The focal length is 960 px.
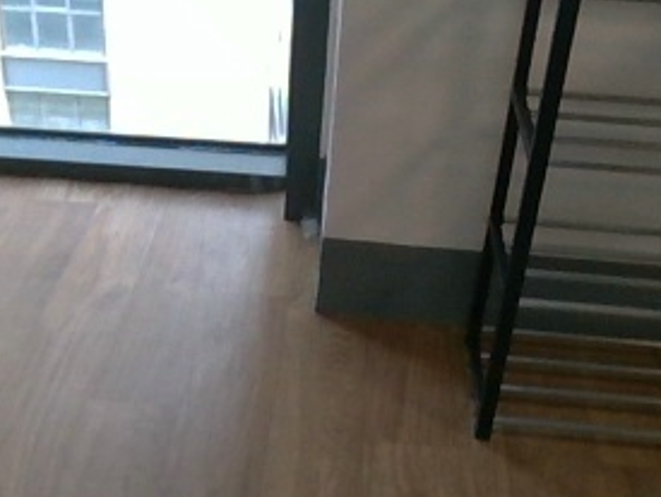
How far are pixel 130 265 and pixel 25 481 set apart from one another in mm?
401

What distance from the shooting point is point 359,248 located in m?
1.163

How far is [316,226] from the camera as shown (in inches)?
53.09

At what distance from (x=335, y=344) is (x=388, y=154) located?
22.6 cm

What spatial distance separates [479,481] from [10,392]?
0.501 meters

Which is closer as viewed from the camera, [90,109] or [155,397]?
[155,397]

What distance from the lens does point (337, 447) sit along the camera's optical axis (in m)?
0.961

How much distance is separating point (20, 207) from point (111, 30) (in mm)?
372

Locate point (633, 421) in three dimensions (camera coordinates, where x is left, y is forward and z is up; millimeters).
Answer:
(-313, 1012, -180)

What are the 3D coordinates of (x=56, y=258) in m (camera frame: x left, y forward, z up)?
(0.364, 1.253, -0.013)

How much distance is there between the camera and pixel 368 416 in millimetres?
1002

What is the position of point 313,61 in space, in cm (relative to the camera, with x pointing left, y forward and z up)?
(2.4, 130.7, 25.3)

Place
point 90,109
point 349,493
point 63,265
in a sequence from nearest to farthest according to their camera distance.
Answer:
point 349,493, point 63,265, point 90,109

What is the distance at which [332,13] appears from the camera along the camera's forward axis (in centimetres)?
127.1

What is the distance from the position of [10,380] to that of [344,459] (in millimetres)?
380

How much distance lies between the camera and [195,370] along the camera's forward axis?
105.9 centimetres

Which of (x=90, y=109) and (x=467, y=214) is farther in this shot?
(x=90, y=109)

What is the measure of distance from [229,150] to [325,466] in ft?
2.392

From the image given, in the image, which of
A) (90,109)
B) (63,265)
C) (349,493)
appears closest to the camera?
(349,493)

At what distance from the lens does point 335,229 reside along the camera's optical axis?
45.70 inches

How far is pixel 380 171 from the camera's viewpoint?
1116 millimetres

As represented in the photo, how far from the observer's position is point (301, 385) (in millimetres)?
1040
